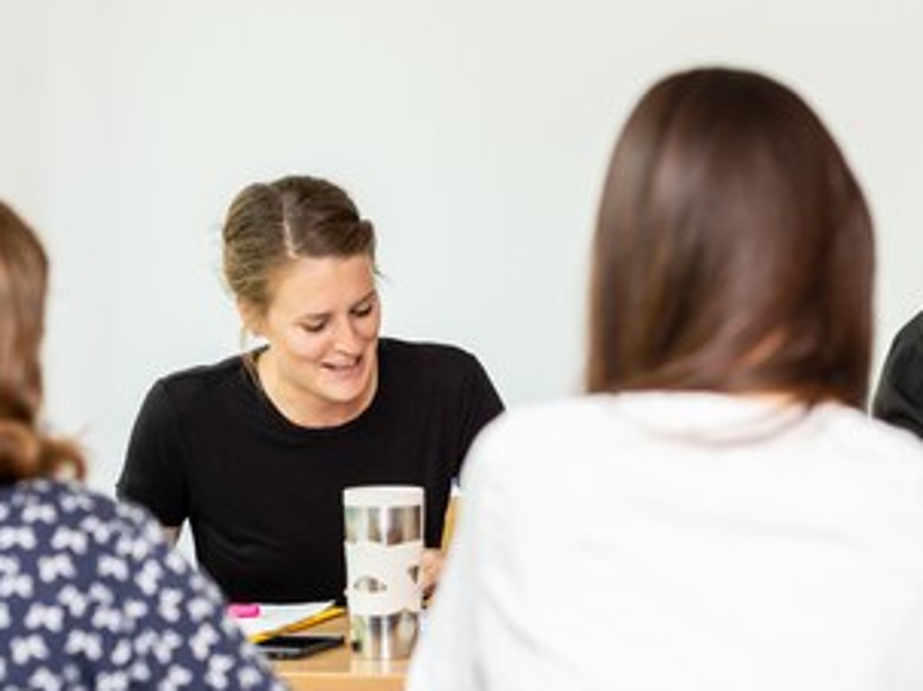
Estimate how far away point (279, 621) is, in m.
2.37
